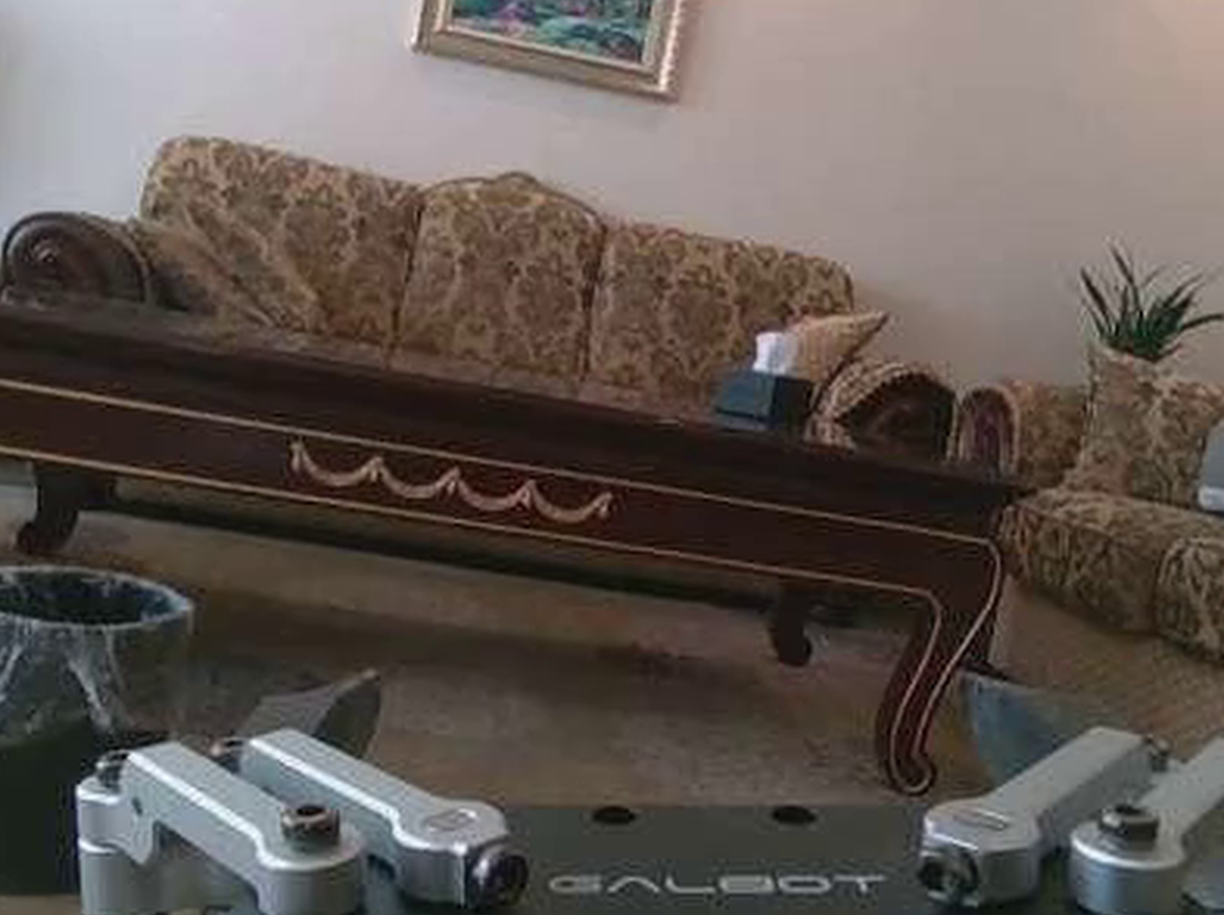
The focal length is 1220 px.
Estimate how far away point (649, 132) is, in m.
3.79
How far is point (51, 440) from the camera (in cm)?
165.4
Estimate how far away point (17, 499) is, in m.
2.75
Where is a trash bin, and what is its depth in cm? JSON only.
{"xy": [51, 661], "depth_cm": 110.9}
